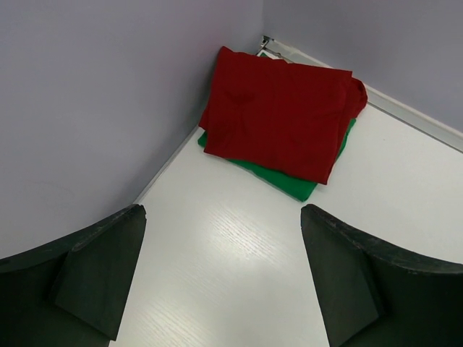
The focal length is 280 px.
> If you stretched a string from the dark red t-shirt seen at column 278, row 112 straight to the folded green t-shirt seen at column 290, row 184, how long would it be in cm? Number only.
12.0
> Do you know how wide the dark red t-shirt seen at column 278, row 112 is in cm? Number only.
23.4
> What distance is the dark red t-shirt seen at column 278, row 112 from the camera at in cm? Number only.
45.7
> distance from camera to the folded green t-shirt seen at column 290, row 184 in cm? Number only.
47.3
